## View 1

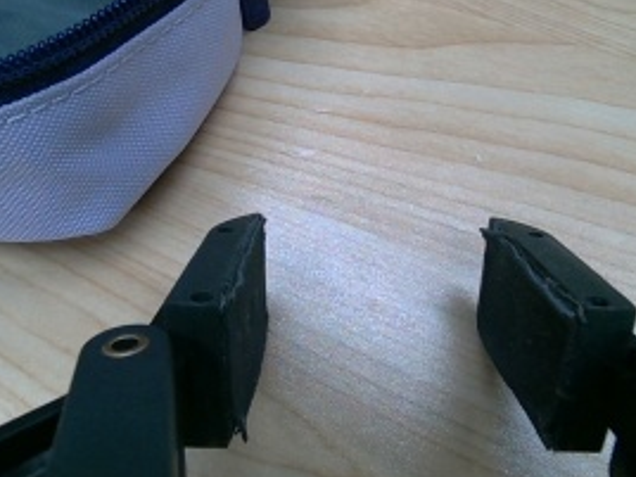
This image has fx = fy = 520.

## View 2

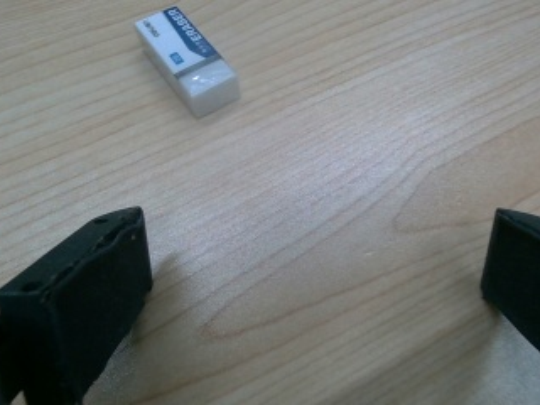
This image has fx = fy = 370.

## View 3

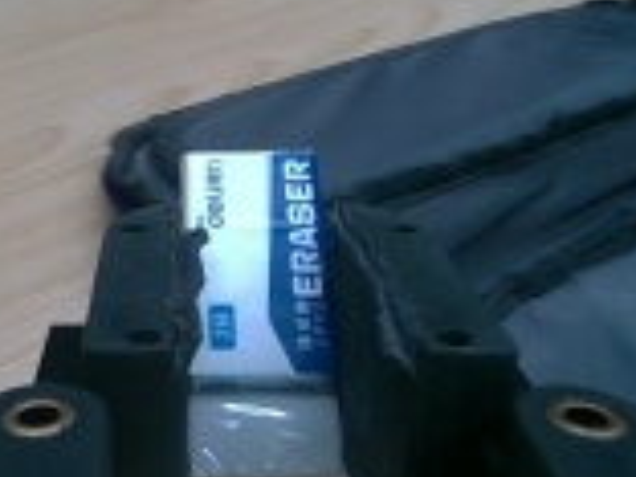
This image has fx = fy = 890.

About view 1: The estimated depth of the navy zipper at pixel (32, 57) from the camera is 3 inches.
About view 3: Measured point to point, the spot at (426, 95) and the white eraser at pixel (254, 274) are 7 inches apart.
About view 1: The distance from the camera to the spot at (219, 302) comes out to 3 inches.
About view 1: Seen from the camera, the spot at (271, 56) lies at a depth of 6 inches.
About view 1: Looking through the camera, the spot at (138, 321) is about 4 inches away.
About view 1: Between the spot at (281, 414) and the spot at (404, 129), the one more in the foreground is the spot at (281, 414).
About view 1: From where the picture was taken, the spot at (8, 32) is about 5 inches away.
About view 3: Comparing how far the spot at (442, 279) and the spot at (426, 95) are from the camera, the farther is the spot at (426, 95).
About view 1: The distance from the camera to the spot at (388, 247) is 5 inches.
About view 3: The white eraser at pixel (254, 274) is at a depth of 4 inches.
